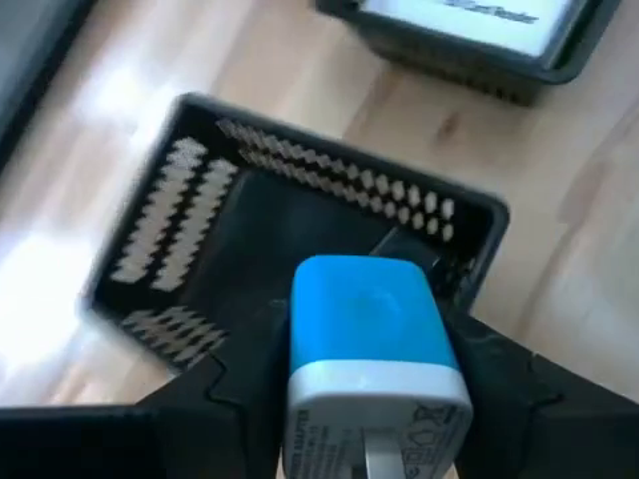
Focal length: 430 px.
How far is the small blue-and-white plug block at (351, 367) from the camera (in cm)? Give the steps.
True size ≈ 2.8 cm
Edges: (290, 367), (457, 367)
Size in pixels = 457 - 290 = 167 px
Depth = focal length × true size / size in pixels = 430 × 2.8 / 167 = 7.2 cm
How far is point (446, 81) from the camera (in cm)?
27.1
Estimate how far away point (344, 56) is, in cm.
30.0
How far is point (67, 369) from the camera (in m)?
0.310
